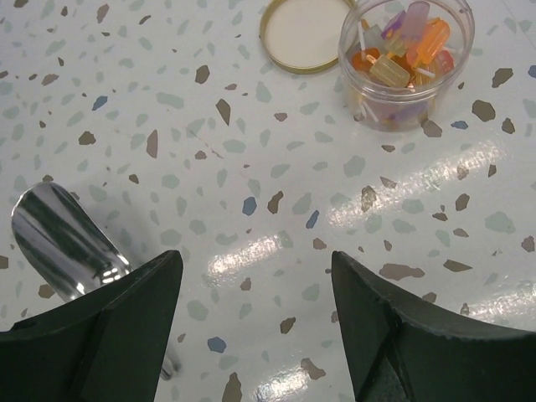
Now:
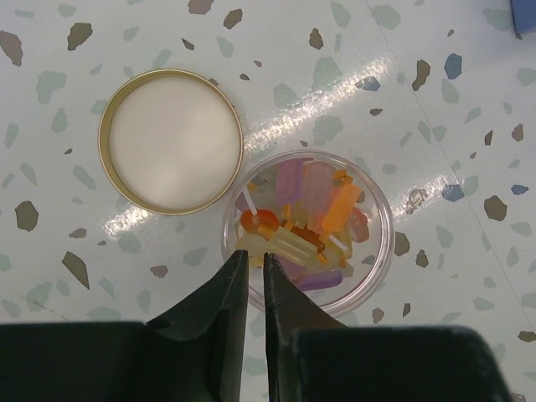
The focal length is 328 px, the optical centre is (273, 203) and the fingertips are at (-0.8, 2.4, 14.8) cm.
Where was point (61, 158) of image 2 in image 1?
[232, 40]
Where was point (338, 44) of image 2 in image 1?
out of view
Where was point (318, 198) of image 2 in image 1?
[416, 25]
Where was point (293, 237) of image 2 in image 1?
[392, 63]
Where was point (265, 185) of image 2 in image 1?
[374, 26]
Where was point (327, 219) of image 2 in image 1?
[421, 46]
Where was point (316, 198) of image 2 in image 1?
[415, 26]
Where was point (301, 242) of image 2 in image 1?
[398, 66]
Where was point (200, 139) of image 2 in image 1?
[326, 28]
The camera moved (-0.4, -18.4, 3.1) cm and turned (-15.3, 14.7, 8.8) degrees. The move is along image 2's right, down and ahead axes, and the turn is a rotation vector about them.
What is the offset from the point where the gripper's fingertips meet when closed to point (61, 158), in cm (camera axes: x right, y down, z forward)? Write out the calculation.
Same point in image 1: (232, 40)
Lens distortion: small
Without the rotation = (232, 40) rotated by (15.3, -14.7, -8.8) degrees = (81, -93)
Shift in y = -93 − 158 = -251 px
Pixels from centre = -93 − 203 = -296 px
Depth = (focal length × move down − pixels from centre × move ahead) ÷ shift = (328 × (-18.4) − (-296) × 3.1) ÷ (-251) = (-6035.2 − (-917.6)) ÷ (-251) = -5117.6 ÷ (-251) = 20.4 cm
Right of the camera ≈ -13.4 cm
Down from the camera ≈ -2.8 cm
Offset = (right, down, depth) − fingertips = (-13.4, -2.8, 20.4) − (-0.8, 2.4, 14.8) = (-12.6, -5.2, 5.6) cm
Would the fingertips close on that exact spot? no
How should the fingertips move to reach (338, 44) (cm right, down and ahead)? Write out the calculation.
Same point in image 1: out of view, so can't triangulate
Depth by eye ≈ 20.2 cm
Right of the camera = (x − centre x) × depth ÷ focal length = (338 − 273) × 20.2 ÷ 328 = 4.0 cm
Down from the camera = (y − centre y) × depth ÷ focal length = (44 − 203) × 20.2 ÷ 328 = -9.8 cm
Offset = (right, down, depth) − fingertips = (4.0, -9.8, 20.2) − (-0.8, 2.4, 14.8) = (4.8, -12.2, 5.4) cm
Would the fingertips close on that exact spot? no
